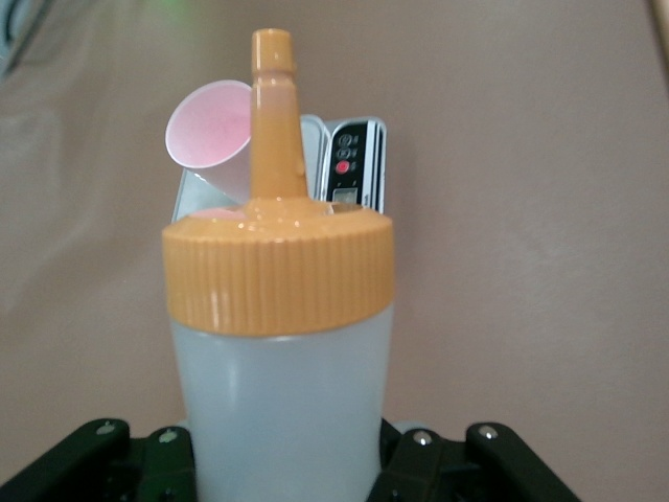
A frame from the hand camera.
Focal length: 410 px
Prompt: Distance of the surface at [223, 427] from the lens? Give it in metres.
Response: That's 0.091 m.

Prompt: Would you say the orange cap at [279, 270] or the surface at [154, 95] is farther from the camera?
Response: The more distant is the surface at [154, 95].

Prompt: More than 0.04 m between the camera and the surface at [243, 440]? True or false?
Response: true

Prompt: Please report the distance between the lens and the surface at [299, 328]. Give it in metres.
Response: Roughly 0.083 m from the viewpoint.

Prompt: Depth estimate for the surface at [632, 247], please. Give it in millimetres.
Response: It's 301 mm away.

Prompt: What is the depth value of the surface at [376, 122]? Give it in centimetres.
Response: Depth: 38.4 cm.

